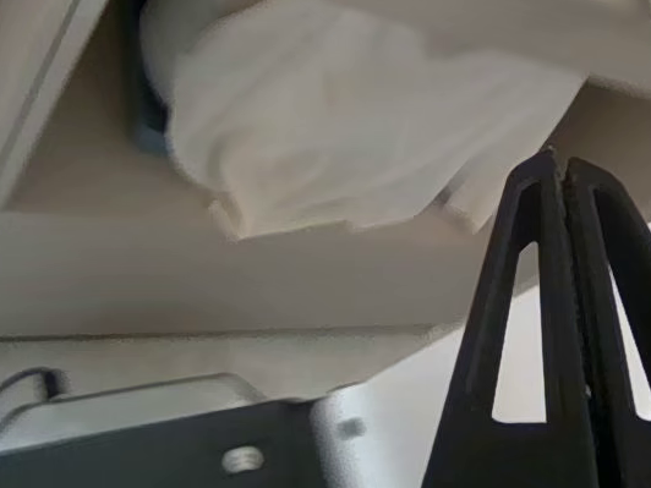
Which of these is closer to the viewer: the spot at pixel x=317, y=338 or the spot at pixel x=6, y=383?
the spot at pixel x=6, y=383
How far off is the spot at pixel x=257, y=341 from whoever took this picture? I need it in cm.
about 141.2 cm
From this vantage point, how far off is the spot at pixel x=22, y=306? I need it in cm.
about 106.9 cm
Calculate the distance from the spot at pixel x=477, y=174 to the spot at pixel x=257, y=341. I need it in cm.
about 53.1 cm
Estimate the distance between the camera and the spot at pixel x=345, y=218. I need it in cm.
about 103.7 cm
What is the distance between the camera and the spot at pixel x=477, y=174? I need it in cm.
about 107.3 cm
